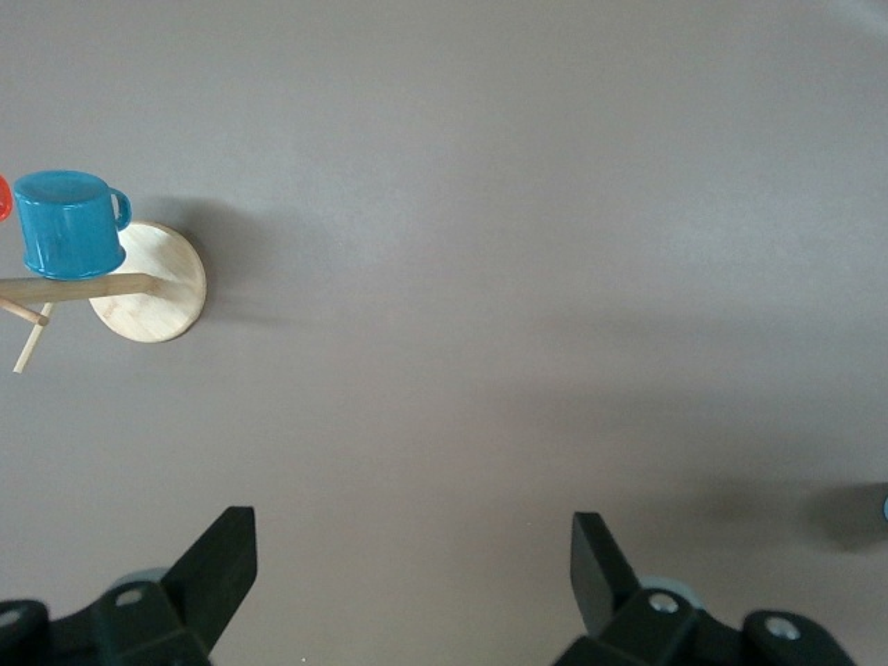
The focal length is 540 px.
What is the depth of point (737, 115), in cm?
54.4
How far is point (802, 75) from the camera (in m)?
0.537
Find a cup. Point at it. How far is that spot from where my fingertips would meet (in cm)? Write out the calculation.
Where the fingertips would meet: pixel (414, 542), depth ≈ 16.4 cm
Cup: pixel (70, 221), depth ≈ 42.6 cm
Forward = object depth - fingertip depth = 42.6 - 16.4 = 26.2 cm
Right of the fingertips ≈ -29.2 cm
Down from the fingertips ≈ -15.6 cm
Total distance = √(forward² + right² + down²) = √(26.2² + (-29.2)² + (-15.6)²) = 42.2 cm
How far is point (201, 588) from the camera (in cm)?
12.0
